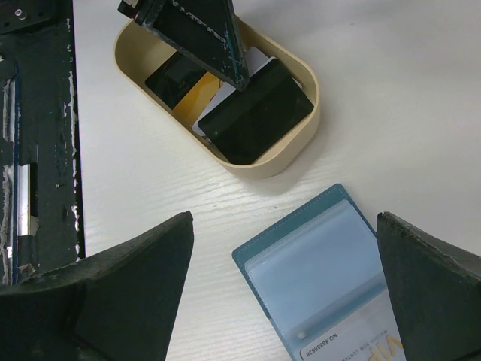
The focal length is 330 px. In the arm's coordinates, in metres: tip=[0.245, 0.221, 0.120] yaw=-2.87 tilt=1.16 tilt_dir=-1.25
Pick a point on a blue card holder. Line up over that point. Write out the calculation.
Blue card holder: at (309, 263)
Where the gripper would land: (300, 240)
Offset right in the picture ≈ 0.006 m
Offset up in the picture ≈ -0.017 m
Picture right, in the arm's axes = (cos(yaw), sin(yaw)) = (cos(-2.87), sin(-2.87)) = (-0.963, -0.268)
Picture up, in the arm's axes = (-sin(yaw), cos(yaw)) = (0.268, -0.963)
Move = offset right * picture right + offset up * picture up = 0.006 * (-0.963, -0.268) + (-0.017) * (0.268, -0.963) = (-0.010, 0.015) m
New position = tip + move = (0.245, 0.221) + (-0.010, 0.015) = (0.235, 0.236) m
Length of the move = sqrt((-0.010)^2 + 0.015^2) = 0.018 m
Already lined up (within 0.02 m)? 0.018 < 0.02, so yes
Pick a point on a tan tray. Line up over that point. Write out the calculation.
Tan tray: at (141, 52)
Where the gripper would land: (300, 240)
Offset right in the picture ≈ -0.149 m
Offset up in the picture ≈ 0.177 m
Picture right, in the arm's axes = (cos(yaw), sin(yaw)) = (cos(-2.87), sin(-2.87)) = (-0.963, -0.268)
Picture up, in the arm's axes = (-sin(yaw), cos(yaw)) = (0.268, -0.963)
Move = offset right * picture right + offset up * picture up = -0.149 * (-0.963, -0.268) + 0.177 * (0.268, -0.963) = (0.191, -0.131) m
New position = tip + move = (0.245, 0.221) + (0.191, -0.131) = (0.436, 0.090) m
Length of the move = sqrt(0.191^2 + (-0.131)^2) = 0.232 m
Already lined up (within 0.02 m)? 0.232 >= 0.02, so no
